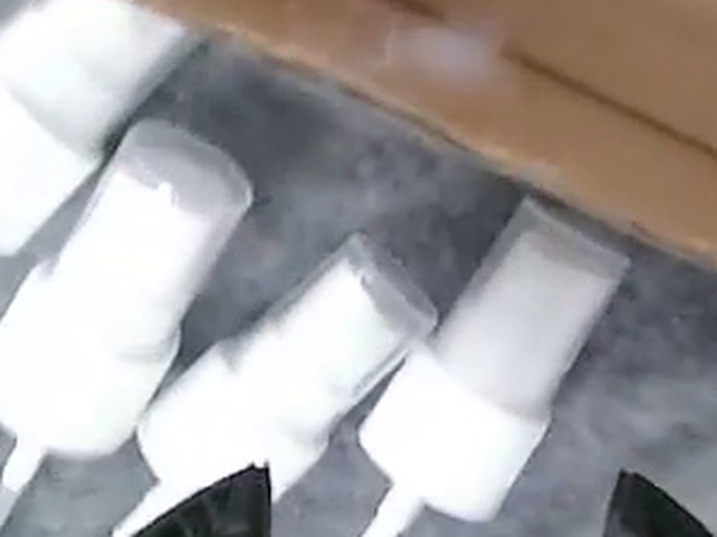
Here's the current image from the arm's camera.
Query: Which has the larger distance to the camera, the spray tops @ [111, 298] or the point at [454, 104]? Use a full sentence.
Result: Of the spray tops @ [111, 298] and the point at [454, 104], the one farther from the camera is the spray tops @ [111, 298].
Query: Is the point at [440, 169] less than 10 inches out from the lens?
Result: Yes
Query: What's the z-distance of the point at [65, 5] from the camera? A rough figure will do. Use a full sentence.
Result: Along the camera's viewing axis, the point at [65, 5] is 5 inches out.
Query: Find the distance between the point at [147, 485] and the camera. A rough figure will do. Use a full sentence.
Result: The point at [147, 485] appears at a camera distance of 7 inches.
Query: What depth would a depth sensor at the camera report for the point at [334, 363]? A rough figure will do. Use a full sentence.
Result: From the viewpoint of this photo, the point at [334, 363] is 6 inches away.
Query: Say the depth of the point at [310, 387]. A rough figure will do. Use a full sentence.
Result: The camera is separated from the point at [310, 387] by 6 inches.
